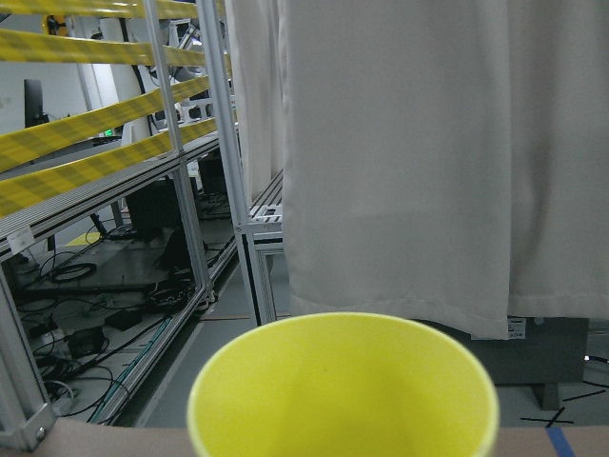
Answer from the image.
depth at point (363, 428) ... 15.2 cm.
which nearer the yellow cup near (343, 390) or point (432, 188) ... The yellow cup near (343, 390).
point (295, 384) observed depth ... 14.5 cm.
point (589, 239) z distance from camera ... 81.9 cm.
